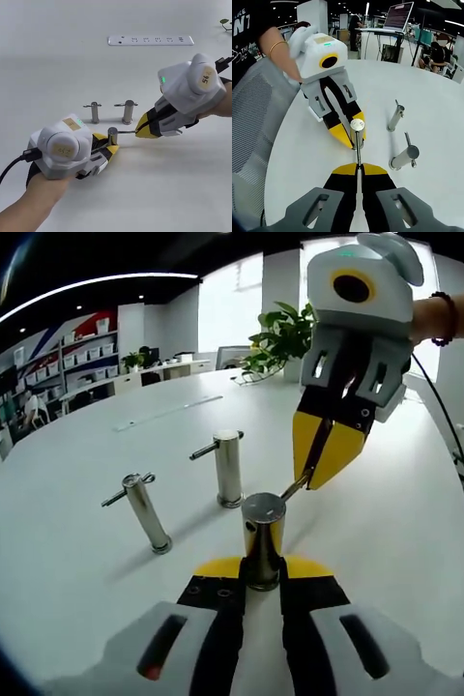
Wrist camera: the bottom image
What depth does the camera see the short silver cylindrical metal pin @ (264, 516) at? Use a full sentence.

The short silver cylindrical metal pin @ (264, 516) sits 0.085 m from the camera.

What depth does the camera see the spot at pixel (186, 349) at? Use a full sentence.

The spot at pixel (186, 349) sits 4.200 m from the camera.

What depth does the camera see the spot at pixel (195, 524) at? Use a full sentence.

The spot at pixel (195, 524) sits 0.164 m from the camera.

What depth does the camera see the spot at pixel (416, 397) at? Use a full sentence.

The spot at pixel (416, 397) sits 0.823 m from the camera.

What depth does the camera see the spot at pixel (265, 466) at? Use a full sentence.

The spot at pixel (265, 466) sits 0.234 m from the camera.

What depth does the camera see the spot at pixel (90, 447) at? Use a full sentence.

The spot at pixel (90, 447) sits 0.324 m from the camera.

